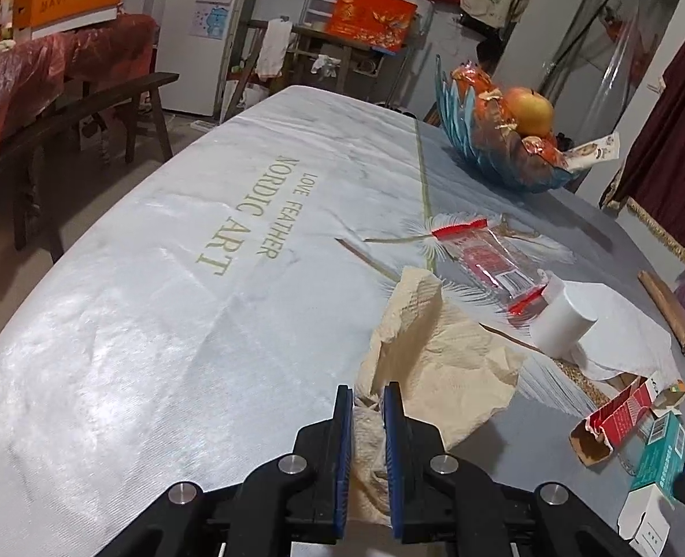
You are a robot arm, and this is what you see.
Q: How far off is point (561, 437) from the tablecloth at (150, 306)?
A: 0.259 m
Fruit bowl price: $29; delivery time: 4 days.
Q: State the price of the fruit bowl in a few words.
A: $29
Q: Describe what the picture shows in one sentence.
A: A black gripper holds a crumpled paper towel over a table with a feather-print cover, with a bowl of fruit, small boxes and packaging also on the table.
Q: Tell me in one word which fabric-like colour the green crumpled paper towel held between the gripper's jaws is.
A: Beige
Q: Where along the depth axis is the tablecloth at (150, 306), counting from the camera?
A: 0.174 m from the camera.
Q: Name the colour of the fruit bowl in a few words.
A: Translucent blue
